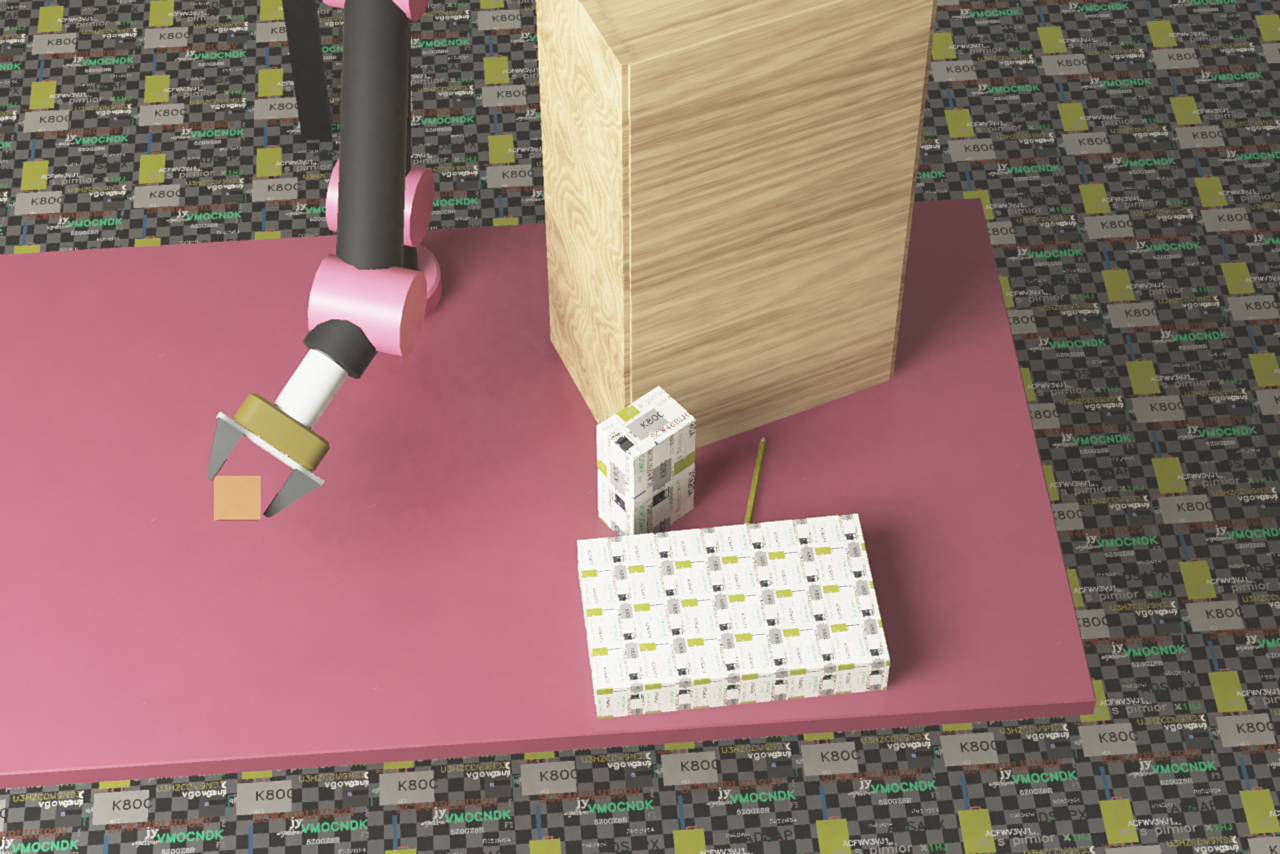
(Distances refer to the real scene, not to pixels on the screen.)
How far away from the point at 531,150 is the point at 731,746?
49.31 inches

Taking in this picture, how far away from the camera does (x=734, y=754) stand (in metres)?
3.605

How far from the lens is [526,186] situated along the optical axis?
4.325m

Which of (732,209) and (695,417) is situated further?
(695,417)

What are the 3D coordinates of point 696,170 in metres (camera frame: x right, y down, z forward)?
(0.056, -0.255, 2.514)

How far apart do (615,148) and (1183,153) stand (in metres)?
2.144

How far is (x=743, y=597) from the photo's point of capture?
8.733 feet

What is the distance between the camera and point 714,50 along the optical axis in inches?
94.45

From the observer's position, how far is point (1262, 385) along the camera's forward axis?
13.257 feet

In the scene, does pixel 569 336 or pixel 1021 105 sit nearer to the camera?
pixel 569 336

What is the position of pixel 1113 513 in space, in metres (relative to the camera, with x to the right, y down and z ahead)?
(0.727, 0.133, 3.878)

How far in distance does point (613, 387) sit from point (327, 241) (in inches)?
19.43

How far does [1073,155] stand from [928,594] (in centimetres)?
181.8

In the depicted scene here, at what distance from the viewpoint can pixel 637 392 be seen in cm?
273.8

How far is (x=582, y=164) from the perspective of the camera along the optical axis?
259.7 centimetres

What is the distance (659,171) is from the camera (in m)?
2.492

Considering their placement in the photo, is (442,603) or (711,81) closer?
(711,81)

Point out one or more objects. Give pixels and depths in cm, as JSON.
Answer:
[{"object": "box", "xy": [646, 465], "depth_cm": 267.2}]
